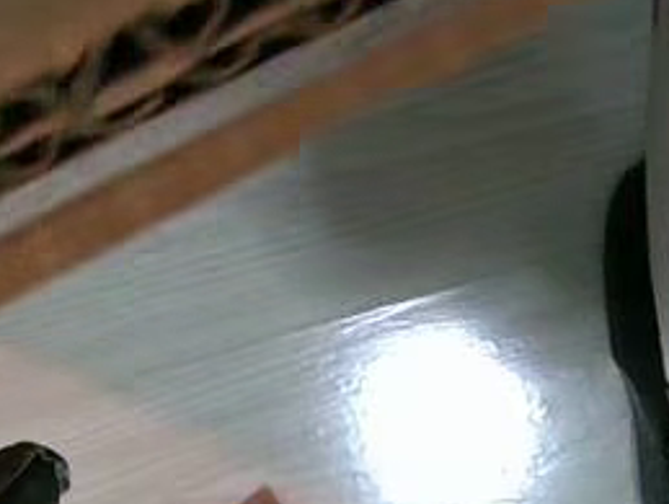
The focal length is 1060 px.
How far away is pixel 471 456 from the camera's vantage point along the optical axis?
49.9 centimetres

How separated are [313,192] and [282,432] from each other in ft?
0.378

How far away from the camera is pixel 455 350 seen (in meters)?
0.488

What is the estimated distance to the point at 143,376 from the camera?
48.6 cm

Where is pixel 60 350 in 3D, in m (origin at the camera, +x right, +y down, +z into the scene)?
(-0.127, 0.046, 0.483)

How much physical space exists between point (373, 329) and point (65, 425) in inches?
5.99

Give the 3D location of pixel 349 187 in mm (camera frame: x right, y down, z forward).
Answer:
(7, -27, 467)

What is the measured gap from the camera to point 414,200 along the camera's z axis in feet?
1.540

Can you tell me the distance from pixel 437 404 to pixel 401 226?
8.7 cm

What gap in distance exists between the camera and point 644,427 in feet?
1.593

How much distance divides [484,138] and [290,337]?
123 millimetres

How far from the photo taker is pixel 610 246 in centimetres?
47.1

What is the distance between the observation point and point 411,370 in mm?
490

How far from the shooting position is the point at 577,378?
49.0cm
